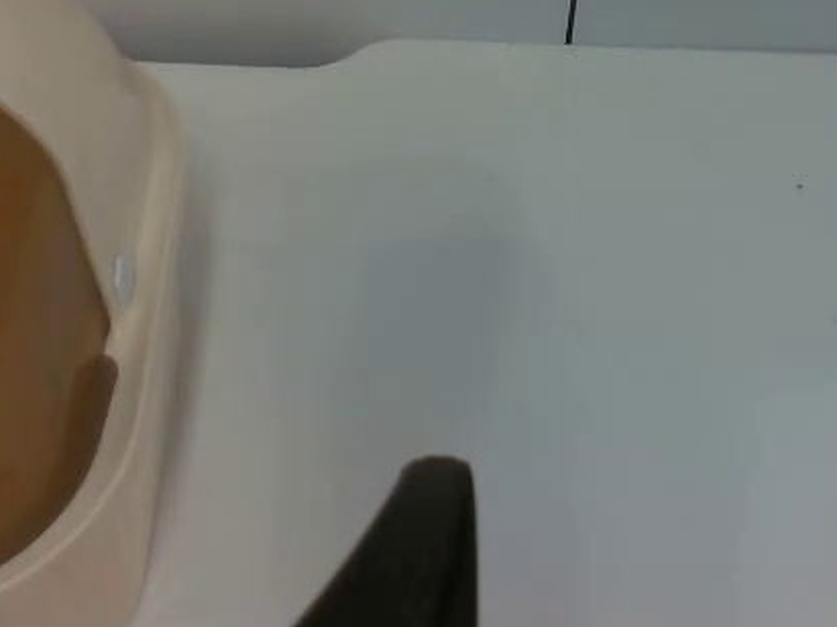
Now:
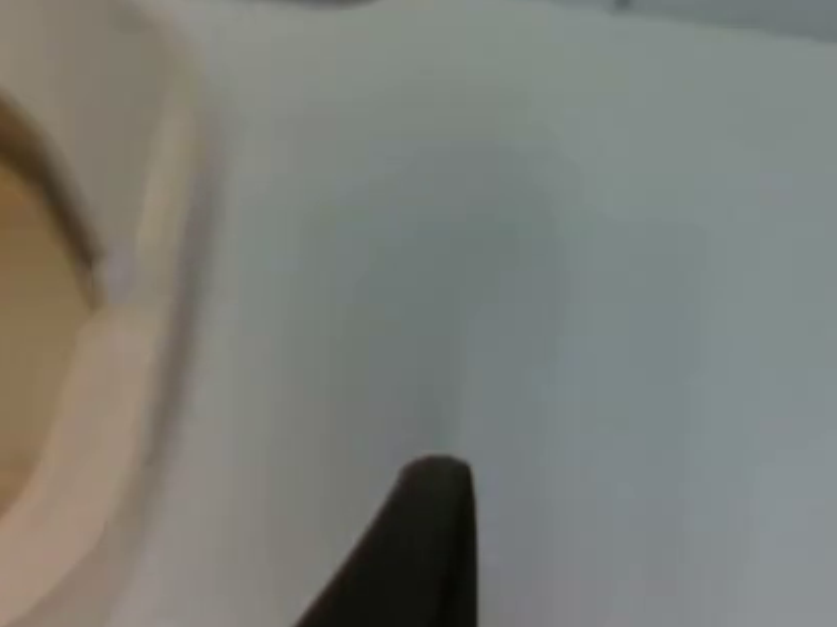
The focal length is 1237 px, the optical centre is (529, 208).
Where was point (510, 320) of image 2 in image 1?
[490, 317]
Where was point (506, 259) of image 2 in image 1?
[482, 265]
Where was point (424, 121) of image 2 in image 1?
[399, 154]
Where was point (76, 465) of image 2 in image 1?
[103, 432]
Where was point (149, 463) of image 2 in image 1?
[174, 468]
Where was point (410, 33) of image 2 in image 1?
[381, 81]
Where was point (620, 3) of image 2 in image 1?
[569, 35]
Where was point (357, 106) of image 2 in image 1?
[338, 148]
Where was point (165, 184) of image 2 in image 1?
[163, 201]
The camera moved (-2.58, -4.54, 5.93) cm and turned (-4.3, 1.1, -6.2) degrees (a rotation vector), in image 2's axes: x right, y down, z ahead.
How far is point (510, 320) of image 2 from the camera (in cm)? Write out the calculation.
In image 1: (490, 317)
Lens distortion: small
Corrected for the turn = (490, 317) rotated by (4.3, -1.1, 6.2) degrees = (460, 218)
Shift in y = 218 - 320 = -102 px
Pixels from centre = 218 - 208 = 10 px
Depth = (focal length * move down - pixels from centre * move ahead) / shift = (1237 * (-4.54) - 10 * 5.93) / (-102) = (-5615.98 - 59.3) / (-102) = -5675.28 / (-102) = 55.6 cm
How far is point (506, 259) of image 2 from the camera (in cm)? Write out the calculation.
In image 1: (482, 265)
Lens distortion: small
Corrected for the turn = (482, 265) rotated by (4.3, -1.1, 6.2) degrees = (457, 166)
Shift in y = 166 - 259 = -93 px
Pixels from centre = 166 - 208 = -42 px
Depth = (focal length * move down - pixels from centre * move ahead) / shift = (1237 * (-4.54) - (-42) * 5.93) / (-93) = (-5615.98 - (-249.06)) / (-93) = -5366.92 / (-93) = 57.7 cm
